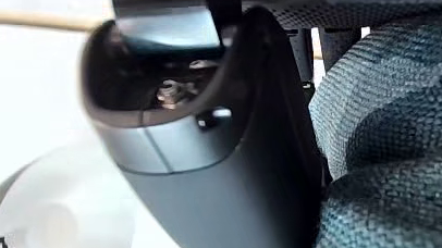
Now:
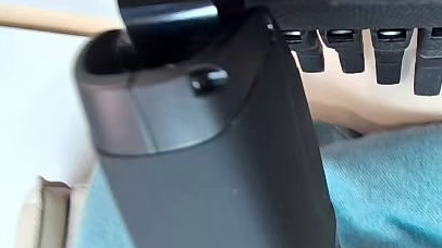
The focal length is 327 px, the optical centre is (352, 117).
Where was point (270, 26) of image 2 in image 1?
on the gripper
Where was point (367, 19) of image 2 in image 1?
on the gripper
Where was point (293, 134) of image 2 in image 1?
on the gripper
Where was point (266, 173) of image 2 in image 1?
on the gripper
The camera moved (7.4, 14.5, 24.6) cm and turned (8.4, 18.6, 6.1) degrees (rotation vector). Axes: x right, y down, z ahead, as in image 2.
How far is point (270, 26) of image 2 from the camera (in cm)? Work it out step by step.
Match in image 1: it moves with the camera, so can't triangulate
Estimated depth ≈ 6.1 cm
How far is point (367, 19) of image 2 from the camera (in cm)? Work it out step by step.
Match in image 1: it moves with the camera, so can't triangulate
Estimated depth ≈ 7.7 cm
